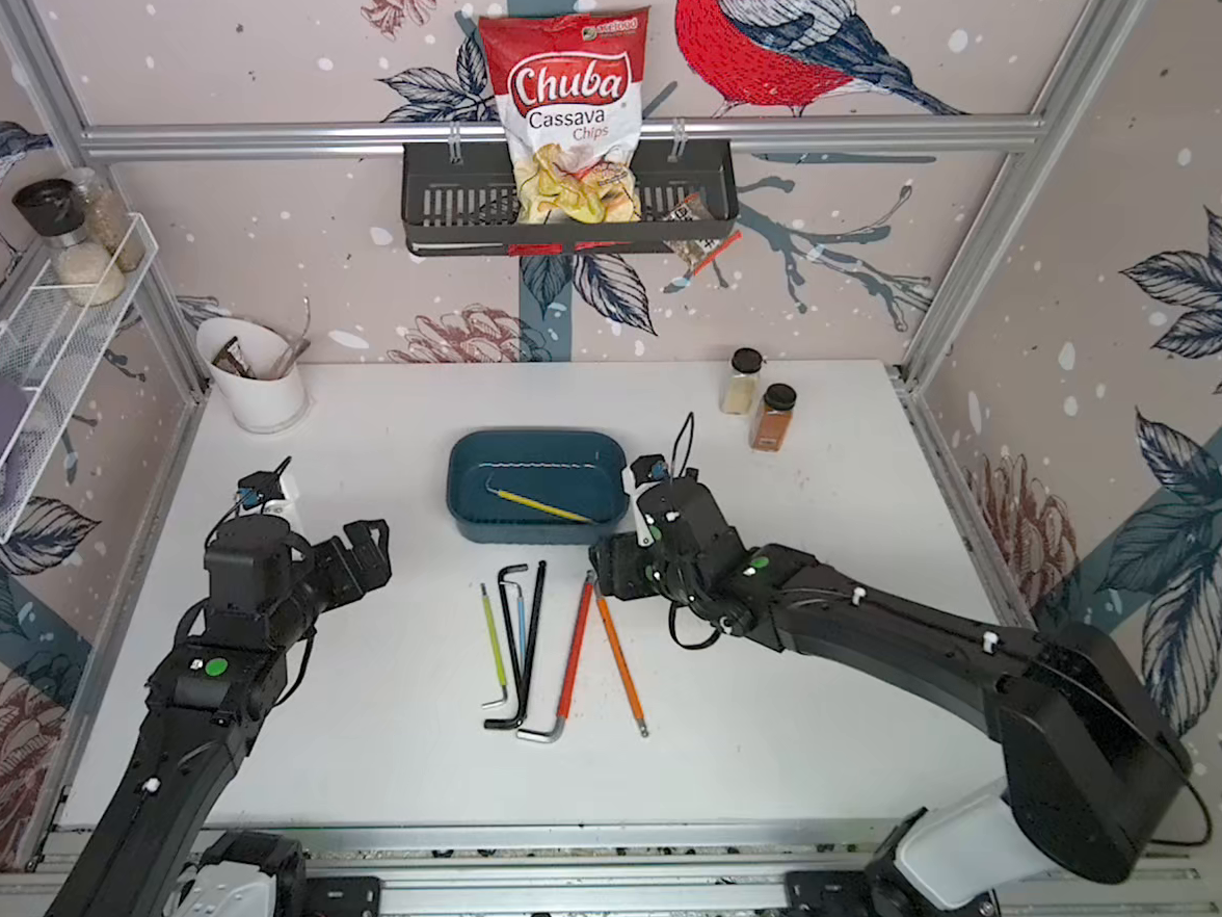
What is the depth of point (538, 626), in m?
0.951
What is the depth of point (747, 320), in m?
1.229
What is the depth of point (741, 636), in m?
0.629
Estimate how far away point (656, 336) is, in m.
1.252
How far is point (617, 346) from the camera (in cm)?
125.1
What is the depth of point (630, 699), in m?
0.894
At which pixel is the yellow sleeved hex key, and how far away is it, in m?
(486, 476), 1.092 m
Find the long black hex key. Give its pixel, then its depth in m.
(541, 568), 1.005 m
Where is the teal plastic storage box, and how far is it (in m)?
(564, 487), 1.091 m
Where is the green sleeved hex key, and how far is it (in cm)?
(493, 635), 94.6 cm
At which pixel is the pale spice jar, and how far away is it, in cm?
(740, 396), 115.9 cm
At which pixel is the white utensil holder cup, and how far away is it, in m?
(264, 391), 1.122 m
